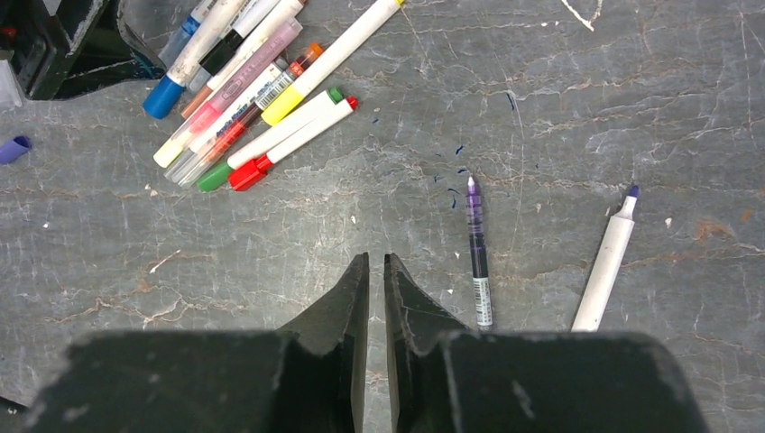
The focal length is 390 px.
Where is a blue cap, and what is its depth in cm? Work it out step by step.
Location: (161, 101)
Edge pixels: (150, 115), (174, 82)
Size in the image = √((174 − 150)² + (115 − 82)²) = 41 px
Physical size ≈ 3.0 cm
Distance from the camera = focal length × physical size ÷ size in the image = 390 × 3.0 ÷ 41 = 28.5 cm
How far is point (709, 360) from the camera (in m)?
0.22
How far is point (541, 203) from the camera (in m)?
0.24
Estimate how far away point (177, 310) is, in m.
0.30
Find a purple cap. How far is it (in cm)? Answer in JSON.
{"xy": [17, 146], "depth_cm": 31.6}
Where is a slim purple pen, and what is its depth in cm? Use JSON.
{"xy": [474, 207], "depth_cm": 24.2}
